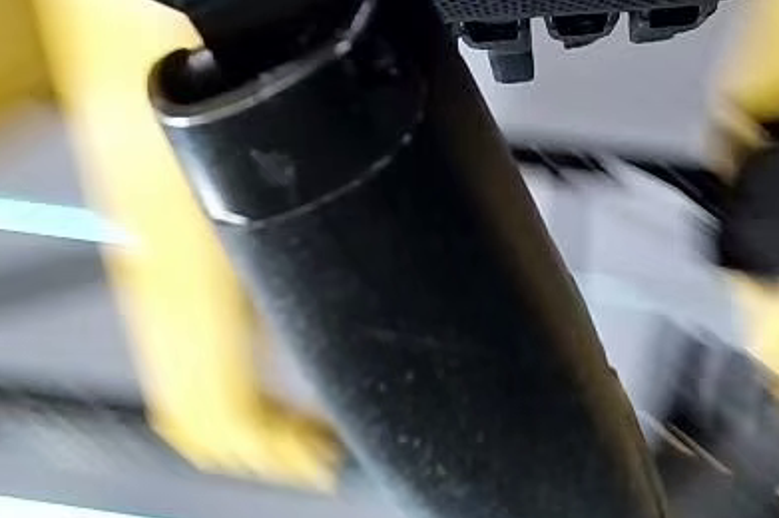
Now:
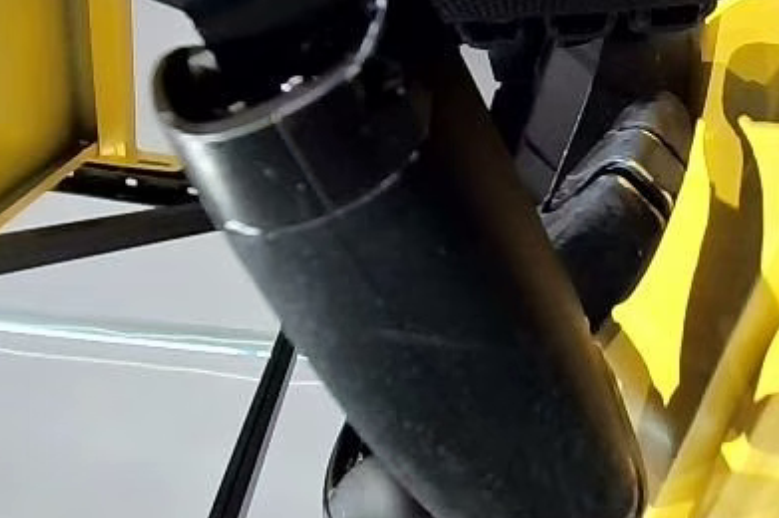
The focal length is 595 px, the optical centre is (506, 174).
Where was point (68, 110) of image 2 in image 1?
hidden
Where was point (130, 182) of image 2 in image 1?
hidden
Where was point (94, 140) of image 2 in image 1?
hidden
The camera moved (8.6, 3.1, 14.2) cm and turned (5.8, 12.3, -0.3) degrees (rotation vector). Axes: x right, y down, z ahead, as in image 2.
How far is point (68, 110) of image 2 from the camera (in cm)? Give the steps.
In image 1: hidden, so can't triangulate
Depth ≈ 50.1 cm
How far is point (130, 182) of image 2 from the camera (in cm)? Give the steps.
In image 1: hidden, so can't triangulate
Depth ≈ 53.7 cm
